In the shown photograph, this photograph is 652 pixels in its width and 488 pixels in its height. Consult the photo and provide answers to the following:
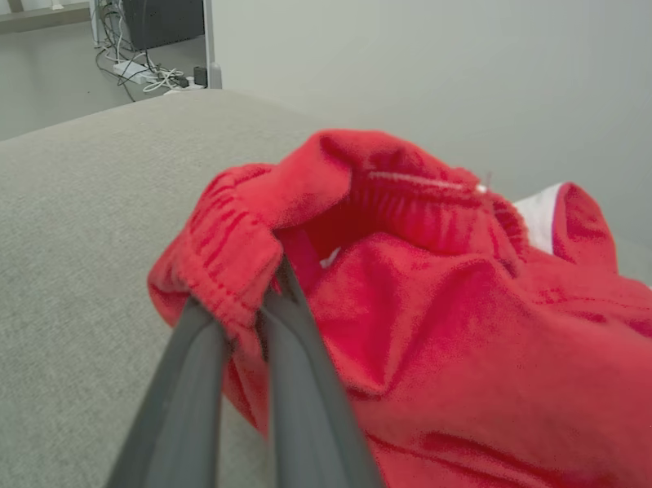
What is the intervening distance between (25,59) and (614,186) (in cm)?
240.4

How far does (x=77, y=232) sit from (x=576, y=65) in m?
0.585

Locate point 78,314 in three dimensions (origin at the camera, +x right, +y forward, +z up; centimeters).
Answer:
(-13.5, 19.9, -4.0)

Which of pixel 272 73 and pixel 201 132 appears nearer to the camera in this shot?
pixel 201 132

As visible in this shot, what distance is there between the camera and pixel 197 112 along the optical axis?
17.13 inches

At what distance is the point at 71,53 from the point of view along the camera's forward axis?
5.950 feet

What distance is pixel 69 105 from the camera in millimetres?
1317

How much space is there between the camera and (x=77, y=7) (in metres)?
2.317

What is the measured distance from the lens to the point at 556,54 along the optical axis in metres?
0.528

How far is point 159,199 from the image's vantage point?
0.930 ft

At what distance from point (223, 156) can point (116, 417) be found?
240 millimetres

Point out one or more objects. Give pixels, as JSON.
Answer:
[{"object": "elastic waistband", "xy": [221, 266]}]

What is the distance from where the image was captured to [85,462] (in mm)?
149

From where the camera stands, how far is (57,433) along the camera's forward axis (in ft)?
0.509

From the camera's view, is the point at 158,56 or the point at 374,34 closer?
the point at 374,34

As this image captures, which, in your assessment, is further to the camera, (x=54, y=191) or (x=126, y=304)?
(x=54, y=191)

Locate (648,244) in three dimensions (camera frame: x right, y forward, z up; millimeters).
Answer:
(399, 562, 1)

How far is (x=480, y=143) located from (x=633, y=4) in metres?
0.232
